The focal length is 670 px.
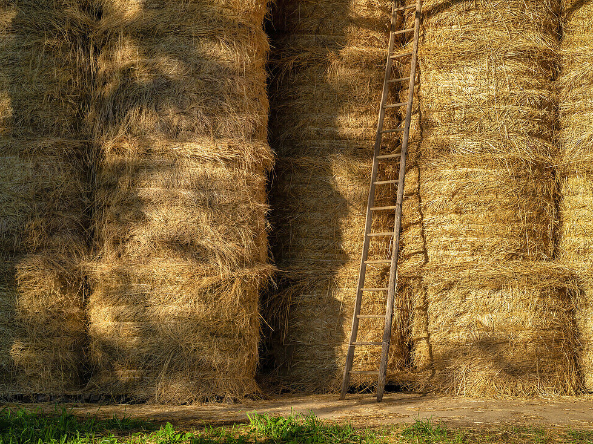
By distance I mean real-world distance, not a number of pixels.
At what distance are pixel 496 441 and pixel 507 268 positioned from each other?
2171 millimetres

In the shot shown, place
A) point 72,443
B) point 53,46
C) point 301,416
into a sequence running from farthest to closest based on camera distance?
point 53,46, point 301,416, point 72,443

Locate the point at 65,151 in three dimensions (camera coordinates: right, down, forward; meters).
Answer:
(-2.03, -0.62, 5.93)

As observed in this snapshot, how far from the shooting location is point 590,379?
241 inches

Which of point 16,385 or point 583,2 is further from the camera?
point 583,2

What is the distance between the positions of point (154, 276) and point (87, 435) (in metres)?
1.76

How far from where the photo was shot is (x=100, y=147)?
601 cm

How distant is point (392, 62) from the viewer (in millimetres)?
6959

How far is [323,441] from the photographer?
4041 millimetres

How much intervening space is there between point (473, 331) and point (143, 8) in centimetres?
413

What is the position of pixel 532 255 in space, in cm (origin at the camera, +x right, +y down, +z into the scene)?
(221, 31, 623)

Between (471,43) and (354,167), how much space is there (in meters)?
1.63

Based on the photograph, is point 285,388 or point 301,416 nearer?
point 301,416

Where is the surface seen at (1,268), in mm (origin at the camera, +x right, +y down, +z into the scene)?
(-2479, 389, 5657)

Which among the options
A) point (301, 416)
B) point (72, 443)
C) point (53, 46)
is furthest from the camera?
point (53, 46)

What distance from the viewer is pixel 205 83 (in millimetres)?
5887

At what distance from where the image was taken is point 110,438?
409 cm

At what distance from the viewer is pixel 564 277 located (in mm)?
6161

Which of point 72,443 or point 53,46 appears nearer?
point 72,443

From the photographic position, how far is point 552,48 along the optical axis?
21.3 feet

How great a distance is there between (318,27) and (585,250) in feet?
11.2

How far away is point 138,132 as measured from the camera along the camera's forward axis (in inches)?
229

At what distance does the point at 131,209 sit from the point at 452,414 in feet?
10.2
